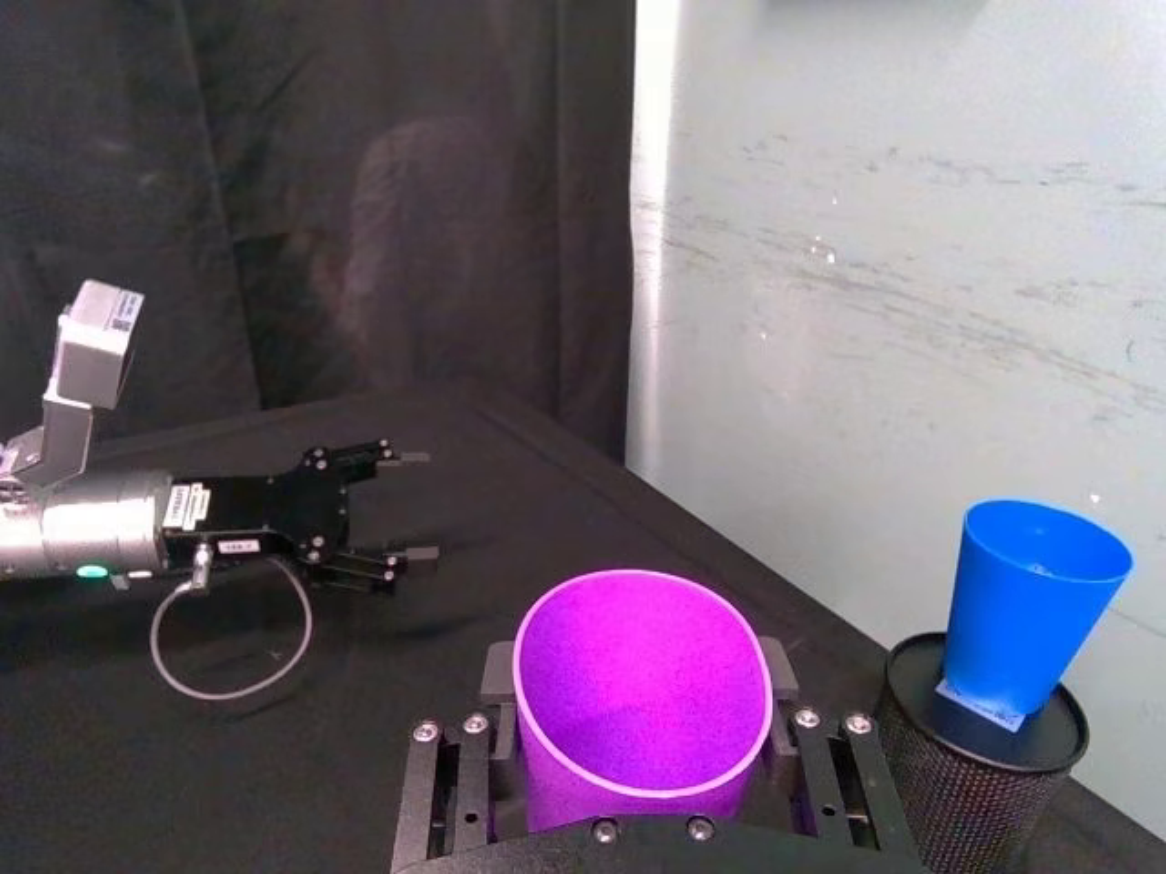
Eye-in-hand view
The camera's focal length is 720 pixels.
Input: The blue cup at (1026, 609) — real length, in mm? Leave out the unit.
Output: 95
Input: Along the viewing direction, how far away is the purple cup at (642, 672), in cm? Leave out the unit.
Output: 16.8
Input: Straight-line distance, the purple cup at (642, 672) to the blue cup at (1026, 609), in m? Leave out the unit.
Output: 0.205
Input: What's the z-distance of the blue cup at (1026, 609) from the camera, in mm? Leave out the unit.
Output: 287
